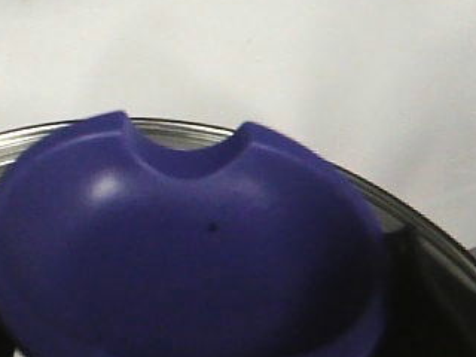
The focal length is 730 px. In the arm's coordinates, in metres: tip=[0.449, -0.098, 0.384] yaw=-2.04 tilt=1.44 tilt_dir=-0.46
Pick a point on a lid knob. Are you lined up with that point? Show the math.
Lid knob: at (183, 286)
Where the gripper would land if it went straight down: (194, 278)
Offset right in the picture ≈ -0.001 m
Offset up in the picture ≈ -0.004 m
Picture right, in the arm's axes = (cos(yaw), sin(yaw)) = (cos(-2.04), sin(-2.04)) = (-0.452, -0.892)
Picture up, in the arm's axes = (-sin(yaw), cos(yaw)) = (0.892, -0.452)
Move = offset right * picture right + offset up * picture up = -0.001 * (-0.452, -0.892) + (-0.004) * (0.892, -0.452) = (-0.003, 0.003) m
New position = tip + move = (0.449, -0.098) + (-0.003, 0.003) = (0.446, -0.095) m
Length of the move = sqrt((-0.003)^2 + 0.003^2) = 0.004 m
Lined up (within 0.02 m)? 0.004 < 0.02, so yes
